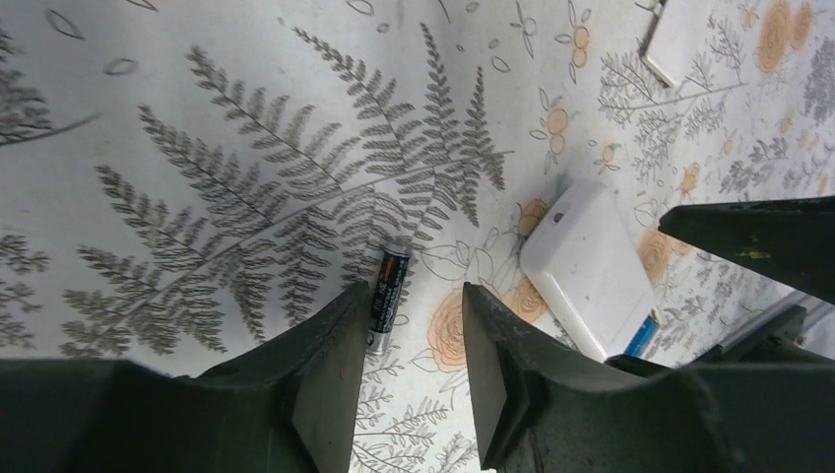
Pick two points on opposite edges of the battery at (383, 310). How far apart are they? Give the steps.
Real size: about 4.2 cm
Edges: (373, 351), (399, 245)
Size in the image = sqrt((399 - 373)^2 + (351 - 245)^2) = 109 px
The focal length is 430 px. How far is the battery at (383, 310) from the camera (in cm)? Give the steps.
Depth = focal length * real size / size in the image = 430 * 4.2 / 109 = 16.6 cm
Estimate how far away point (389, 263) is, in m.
0.153
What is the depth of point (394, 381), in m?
0.172
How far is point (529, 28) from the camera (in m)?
0.165
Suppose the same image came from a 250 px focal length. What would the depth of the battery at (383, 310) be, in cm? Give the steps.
Depth = focal length * real size / size in the image = 250 * 4.2 / 109 = 9.6 cm
